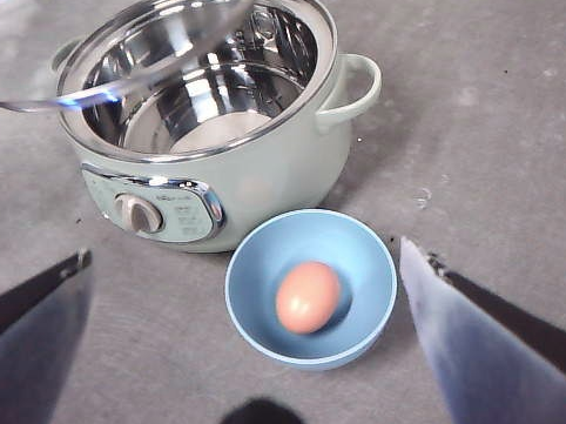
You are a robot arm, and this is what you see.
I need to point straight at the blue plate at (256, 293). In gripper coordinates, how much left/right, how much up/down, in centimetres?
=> Right: 0.3 cm / down: 16.7 cm
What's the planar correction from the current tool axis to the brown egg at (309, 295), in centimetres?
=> Right: 4.1 cm / down: 15.5 cm
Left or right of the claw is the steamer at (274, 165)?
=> Right
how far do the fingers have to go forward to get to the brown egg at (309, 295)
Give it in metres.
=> 0.204 m
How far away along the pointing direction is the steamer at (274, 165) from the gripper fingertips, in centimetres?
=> 24.0 cm
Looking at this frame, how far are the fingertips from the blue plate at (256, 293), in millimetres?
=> 279 mm
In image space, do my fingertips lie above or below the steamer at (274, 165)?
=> Below
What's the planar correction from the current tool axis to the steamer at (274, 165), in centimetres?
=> Right: 1.6 cm / down: 6.8 cm
